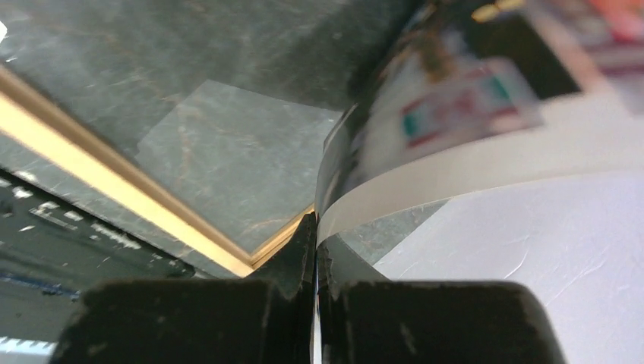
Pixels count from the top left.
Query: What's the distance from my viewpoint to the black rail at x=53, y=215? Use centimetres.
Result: About 21.6 cm from the camera.
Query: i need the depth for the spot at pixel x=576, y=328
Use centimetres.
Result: About 51.1 cm.
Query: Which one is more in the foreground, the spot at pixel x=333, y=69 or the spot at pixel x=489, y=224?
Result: The spot at pixel x=333, y=69 is in front.
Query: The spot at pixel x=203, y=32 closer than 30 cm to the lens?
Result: Yes.
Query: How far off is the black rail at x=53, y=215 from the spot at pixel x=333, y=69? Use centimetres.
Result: About 23.0 cm.
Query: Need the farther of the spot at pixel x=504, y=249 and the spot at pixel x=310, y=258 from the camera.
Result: The spot at pixel x=504, y=249, I'd say.
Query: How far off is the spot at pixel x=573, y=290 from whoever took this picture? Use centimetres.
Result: It's about 53.7 cm away.
